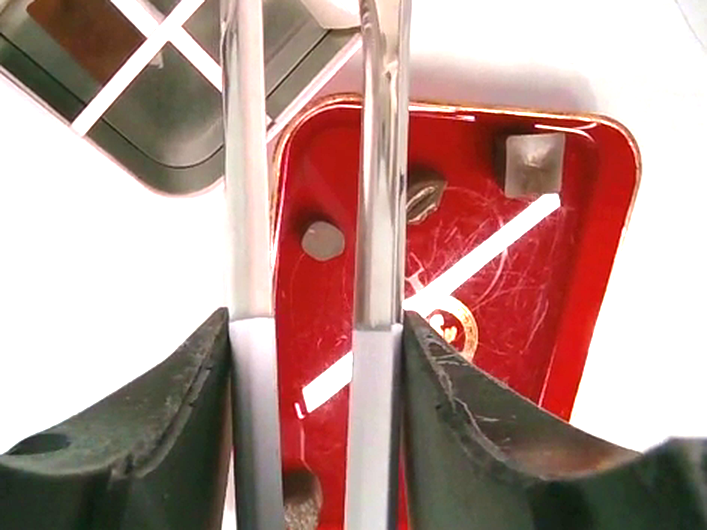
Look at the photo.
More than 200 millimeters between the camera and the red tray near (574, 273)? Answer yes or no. yes
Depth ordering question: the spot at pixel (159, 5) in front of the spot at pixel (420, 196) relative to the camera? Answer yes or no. yes
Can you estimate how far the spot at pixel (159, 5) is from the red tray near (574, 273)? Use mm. 229 millimeters
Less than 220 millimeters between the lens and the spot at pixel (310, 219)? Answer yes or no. no
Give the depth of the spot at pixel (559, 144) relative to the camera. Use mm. 278 millimeters
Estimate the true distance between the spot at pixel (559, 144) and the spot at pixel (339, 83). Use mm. 98 millimeters
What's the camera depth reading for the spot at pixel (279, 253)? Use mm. 284 millimeters
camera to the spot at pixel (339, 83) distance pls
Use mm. 263 millimeters
